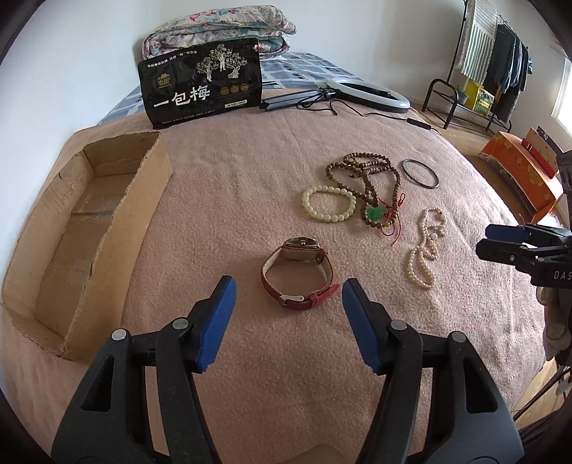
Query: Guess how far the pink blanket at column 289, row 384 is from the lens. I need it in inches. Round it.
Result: 5 inches
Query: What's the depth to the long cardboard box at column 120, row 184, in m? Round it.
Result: 0.24 meters
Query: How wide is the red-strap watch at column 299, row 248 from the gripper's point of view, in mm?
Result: 57 millimeters
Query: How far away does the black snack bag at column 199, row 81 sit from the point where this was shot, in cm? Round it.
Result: 33 centimeters
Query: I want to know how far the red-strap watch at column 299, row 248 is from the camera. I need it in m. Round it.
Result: 0.18 meters
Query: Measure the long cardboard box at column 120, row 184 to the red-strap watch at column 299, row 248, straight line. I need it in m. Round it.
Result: 0.26 meters
